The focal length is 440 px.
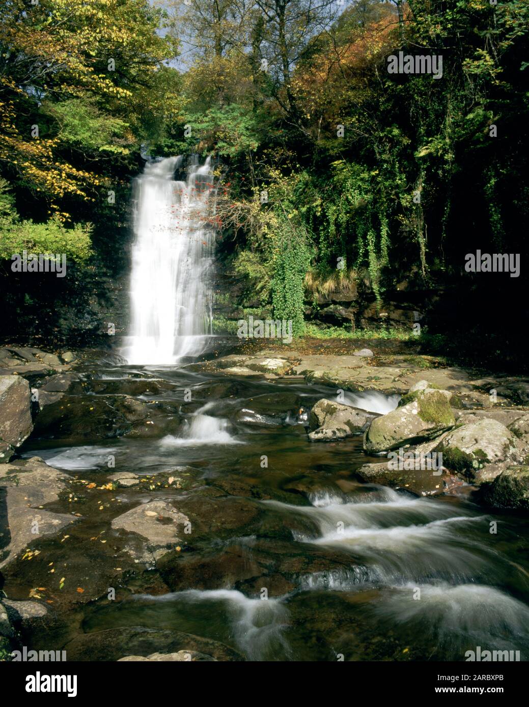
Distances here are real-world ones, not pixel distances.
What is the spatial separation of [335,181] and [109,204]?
9.47 m

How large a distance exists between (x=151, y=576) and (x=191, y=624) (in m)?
0.72

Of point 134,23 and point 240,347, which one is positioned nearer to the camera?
point 240,347

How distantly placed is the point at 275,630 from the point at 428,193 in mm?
13071

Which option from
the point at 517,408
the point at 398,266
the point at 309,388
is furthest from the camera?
the point at 398,266

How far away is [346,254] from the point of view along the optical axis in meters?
16.0

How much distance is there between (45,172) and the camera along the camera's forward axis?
1300 centimetres

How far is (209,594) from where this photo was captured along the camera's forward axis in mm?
4223

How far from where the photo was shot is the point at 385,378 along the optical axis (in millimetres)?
11406

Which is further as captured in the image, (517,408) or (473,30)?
(473,30)

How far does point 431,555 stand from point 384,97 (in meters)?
14.6

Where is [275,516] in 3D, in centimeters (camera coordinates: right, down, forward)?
(13, 202, 552)

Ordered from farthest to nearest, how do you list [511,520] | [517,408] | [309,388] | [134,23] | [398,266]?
[134,23] → [398,266] → [309,388] → [517,408] → [511,520]

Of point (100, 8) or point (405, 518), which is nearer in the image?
point (405, 518)

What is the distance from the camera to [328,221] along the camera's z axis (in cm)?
1650

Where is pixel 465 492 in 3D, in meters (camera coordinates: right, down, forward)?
(2.87, 1.99, 6.37)

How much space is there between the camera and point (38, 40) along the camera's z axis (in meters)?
13.0

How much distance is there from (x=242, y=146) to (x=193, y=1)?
14154 mm

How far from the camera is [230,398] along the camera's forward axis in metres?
10.4

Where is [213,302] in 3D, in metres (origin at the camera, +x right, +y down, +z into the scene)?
(-2.14, -2.13, 18.48)

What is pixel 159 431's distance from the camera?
8.98 metres

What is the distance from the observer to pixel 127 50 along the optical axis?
18.7 m

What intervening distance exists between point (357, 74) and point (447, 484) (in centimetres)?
1484
